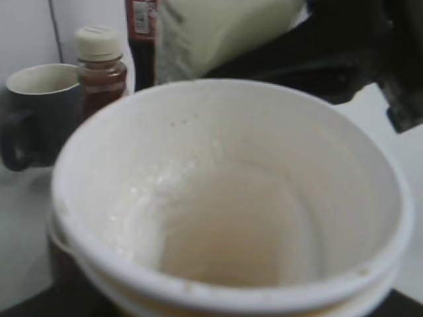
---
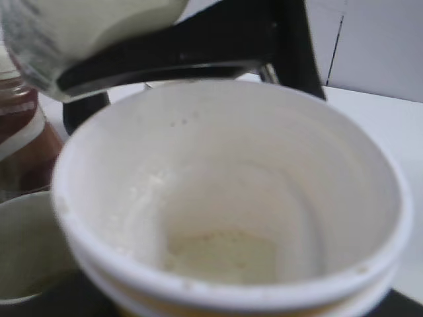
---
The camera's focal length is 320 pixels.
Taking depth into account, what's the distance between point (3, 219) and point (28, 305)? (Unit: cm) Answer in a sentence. A straight line from point (3, 219) to point (28, 305) would be 16.3cm long.
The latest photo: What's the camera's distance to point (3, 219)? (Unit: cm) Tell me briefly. The picture puts point (3, 219) at a depth of 19.9cm.
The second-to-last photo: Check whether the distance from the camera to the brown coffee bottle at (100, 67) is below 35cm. yes
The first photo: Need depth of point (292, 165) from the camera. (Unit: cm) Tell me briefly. Measured from the camera, point (292, 165) is 9.8cm away.
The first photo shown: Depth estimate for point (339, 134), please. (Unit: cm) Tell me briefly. In camera coordinates, point (339, 134) has a depth of 8.7cm.
